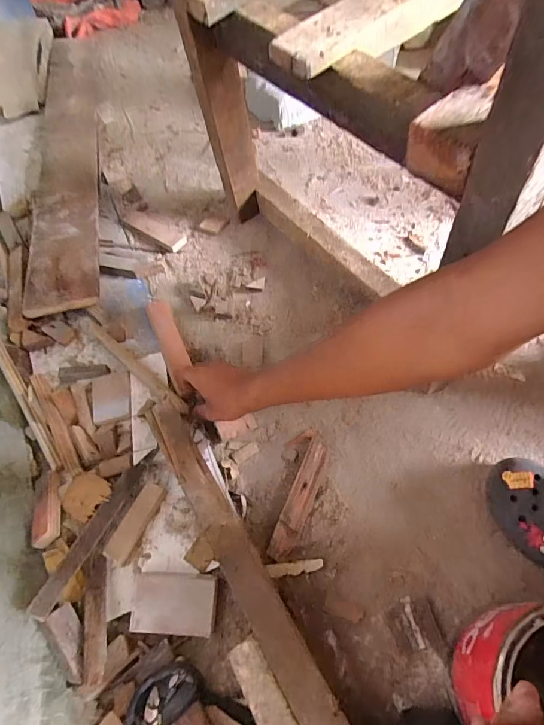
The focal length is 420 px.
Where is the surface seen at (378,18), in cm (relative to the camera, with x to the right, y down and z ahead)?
(10.3, -33.4, 42.1)

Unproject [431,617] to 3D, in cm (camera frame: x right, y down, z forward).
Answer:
(17.7, 28.3, 46.0)

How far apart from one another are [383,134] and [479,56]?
96mm

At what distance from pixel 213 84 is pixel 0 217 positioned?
559 millimetres

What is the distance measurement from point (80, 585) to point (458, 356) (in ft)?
1.673

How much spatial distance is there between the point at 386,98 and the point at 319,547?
1.603ft

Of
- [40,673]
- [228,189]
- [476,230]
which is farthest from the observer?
[228,189]

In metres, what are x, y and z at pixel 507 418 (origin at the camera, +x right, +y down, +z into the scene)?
(0.322, 0.077, 0.576)

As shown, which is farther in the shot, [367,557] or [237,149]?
[237,149]

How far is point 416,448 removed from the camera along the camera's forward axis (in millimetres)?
568

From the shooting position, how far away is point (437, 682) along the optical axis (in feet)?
1.419

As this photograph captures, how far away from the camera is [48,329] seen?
0.709 m

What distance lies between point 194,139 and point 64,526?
84.9 cm

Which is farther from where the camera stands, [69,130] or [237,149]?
[69,130]

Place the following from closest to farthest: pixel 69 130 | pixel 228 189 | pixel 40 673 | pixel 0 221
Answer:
pixel 40 673, pixel 228 189, pixel 0 221, pixel 69 130

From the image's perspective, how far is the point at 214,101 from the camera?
61.2 cm

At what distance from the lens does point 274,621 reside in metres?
0.421

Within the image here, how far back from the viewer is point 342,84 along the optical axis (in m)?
0.422

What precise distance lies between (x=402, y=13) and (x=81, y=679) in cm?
77.9

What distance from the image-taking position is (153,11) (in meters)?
1.297

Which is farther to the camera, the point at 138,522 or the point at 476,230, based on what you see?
the point at 138,522

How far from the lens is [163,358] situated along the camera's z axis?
65.8 centimetres

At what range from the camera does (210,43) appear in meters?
0.530
